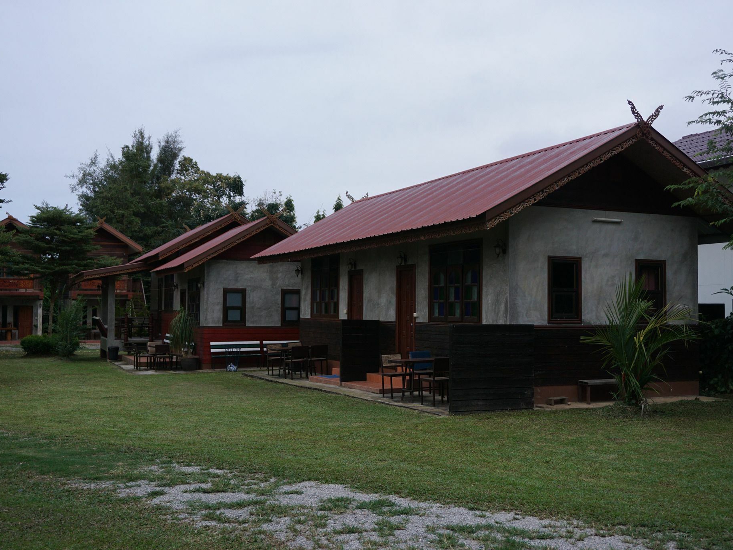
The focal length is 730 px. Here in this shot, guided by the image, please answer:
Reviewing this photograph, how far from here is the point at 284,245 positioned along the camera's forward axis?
2038 centimetres

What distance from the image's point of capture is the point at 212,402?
1332cm

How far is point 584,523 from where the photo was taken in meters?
5.49

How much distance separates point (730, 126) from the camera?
12819mm

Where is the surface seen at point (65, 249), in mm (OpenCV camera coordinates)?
(-14032, -1194, 33819)

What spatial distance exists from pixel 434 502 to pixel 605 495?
155 centimetres

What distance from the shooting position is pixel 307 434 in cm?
964

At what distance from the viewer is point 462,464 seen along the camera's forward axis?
25.2 feet

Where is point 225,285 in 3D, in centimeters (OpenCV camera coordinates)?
(-427, 31, 2197)

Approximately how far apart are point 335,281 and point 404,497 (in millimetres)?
12335

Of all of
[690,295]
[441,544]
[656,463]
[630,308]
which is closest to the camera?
[441,544]

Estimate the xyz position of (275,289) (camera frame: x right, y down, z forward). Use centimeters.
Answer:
(-283, 44, 2263)

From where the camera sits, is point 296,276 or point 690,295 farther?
point 296,276

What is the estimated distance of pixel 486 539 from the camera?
5040 millimetres

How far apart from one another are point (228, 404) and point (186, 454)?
16.8 ft

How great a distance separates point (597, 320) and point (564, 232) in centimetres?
169

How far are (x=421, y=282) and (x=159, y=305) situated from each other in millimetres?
17633

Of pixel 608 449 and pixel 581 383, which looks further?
pixel 581 383

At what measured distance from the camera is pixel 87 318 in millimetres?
41766

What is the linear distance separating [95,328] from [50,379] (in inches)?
1067

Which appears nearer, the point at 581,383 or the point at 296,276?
the point at 581,383

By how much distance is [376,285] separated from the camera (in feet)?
53.7

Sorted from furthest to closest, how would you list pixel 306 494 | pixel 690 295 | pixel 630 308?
pixel 690 295 > pixel 630 308 > pixel 306 494
